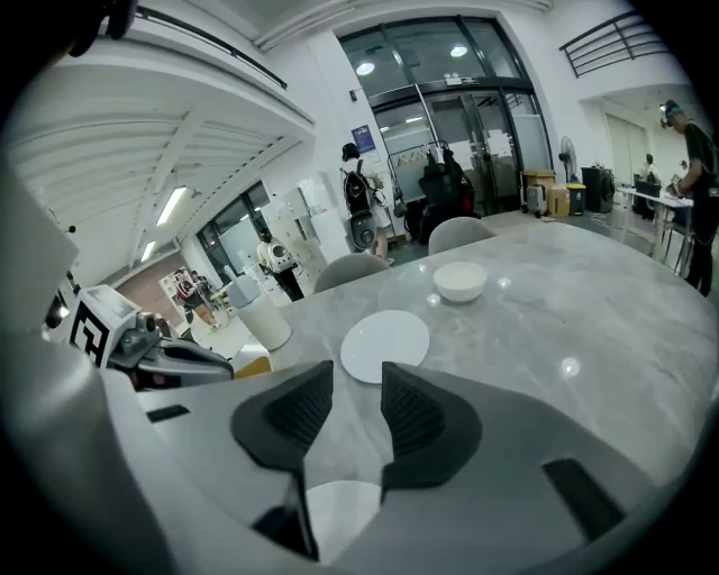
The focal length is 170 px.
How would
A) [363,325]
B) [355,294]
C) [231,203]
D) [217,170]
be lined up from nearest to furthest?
[363,325] < [355,294] < [217,170] < [231,203]

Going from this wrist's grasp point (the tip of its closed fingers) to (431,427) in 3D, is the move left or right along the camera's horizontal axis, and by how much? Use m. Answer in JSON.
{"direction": "right", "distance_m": 0.039}

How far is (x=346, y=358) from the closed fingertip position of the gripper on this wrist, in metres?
0.20

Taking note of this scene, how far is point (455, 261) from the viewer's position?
43.4 centimetres

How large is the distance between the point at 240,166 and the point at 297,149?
130.1 cm

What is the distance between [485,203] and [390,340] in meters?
3.81

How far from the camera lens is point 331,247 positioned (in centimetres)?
291.7

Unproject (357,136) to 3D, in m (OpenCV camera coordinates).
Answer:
(-0.007, -2.458, 2.372)

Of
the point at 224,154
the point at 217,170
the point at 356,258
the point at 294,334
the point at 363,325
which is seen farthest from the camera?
the point at 217,170

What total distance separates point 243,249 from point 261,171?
6.690 feet

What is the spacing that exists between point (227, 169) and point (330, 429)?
417.4cm

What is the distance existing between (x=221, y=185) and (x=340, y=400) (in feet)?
15.72

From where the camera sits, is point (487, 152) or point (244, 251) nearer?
point (487, 152)

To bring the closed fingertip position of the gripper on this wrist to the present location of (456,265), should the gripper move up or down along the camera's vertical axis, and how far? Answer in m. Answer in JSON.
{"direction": "up", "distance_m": 0.085}

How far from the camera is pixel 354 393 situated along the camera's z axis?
0.726 feet

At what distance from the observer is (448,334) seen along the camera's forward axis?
25.2cm

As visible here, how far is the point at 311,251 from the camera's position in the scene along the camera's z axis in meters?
3.02

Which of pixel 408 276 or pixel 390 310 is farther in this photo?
pixel 408 276

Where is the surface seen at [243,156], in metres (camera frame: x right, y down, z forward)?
(-2.165, -2.337, 2.394)

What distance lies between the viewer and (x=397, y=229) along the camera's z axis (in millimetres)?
2957

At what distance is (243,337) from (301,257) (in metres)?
1.81

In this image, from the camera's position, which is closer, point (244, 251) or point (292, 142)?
point (292, 142)

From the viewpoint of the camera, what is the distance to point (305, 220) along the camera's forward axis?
280.9 centimetres

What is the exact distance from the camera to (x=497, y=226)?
221.7 centimetres

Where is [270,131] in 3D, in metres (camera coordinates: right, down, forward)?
(-1.483, -2.508, 2.107)

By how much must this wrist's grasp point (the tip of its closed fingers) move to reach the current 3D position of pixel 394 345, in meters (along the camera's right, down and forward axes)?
(0.069, 0.057, 0.167)

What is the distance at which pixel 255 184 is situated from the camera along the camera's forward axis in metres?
3.19
